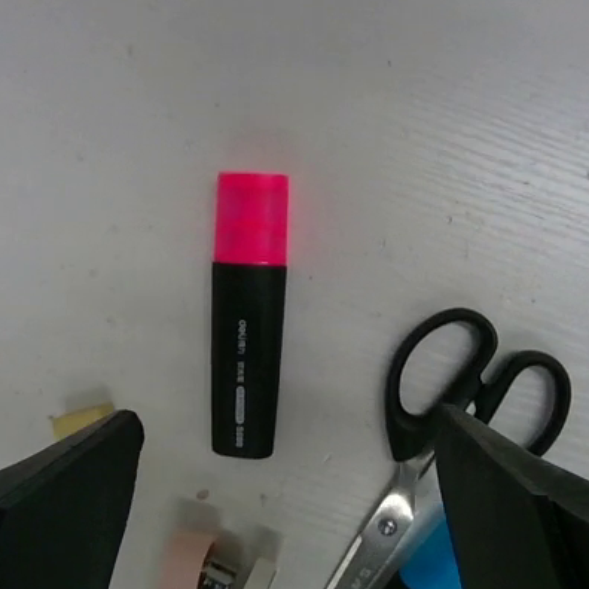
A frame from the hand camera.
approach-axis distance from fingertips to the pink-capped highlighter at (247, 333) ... 5.8 cm.
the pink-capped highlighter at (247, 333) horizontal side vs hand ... Left.
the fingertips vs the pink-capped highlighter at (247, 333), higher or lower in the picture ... Lower.
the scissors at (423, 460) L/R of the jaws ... Right.
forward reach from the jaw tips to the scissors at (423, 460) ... 2.6 cm.
